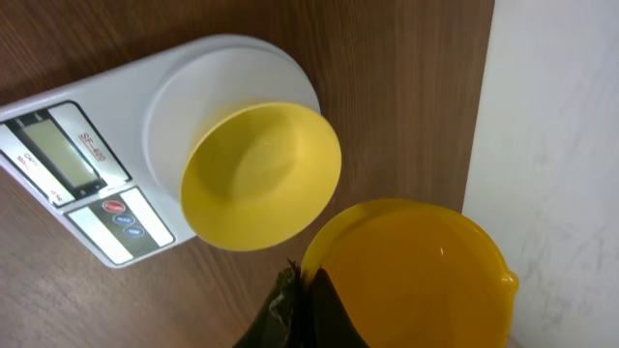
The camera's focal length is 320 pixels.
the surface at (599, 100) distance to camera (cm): 31.6
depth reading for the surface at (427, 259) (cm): 11.5
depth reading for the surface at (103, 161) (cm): 22.2
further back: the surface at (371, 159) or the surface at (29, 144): surface at (371, 159)
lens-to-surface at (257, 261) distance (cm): 37.8
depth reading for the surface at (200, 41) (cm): 21.8
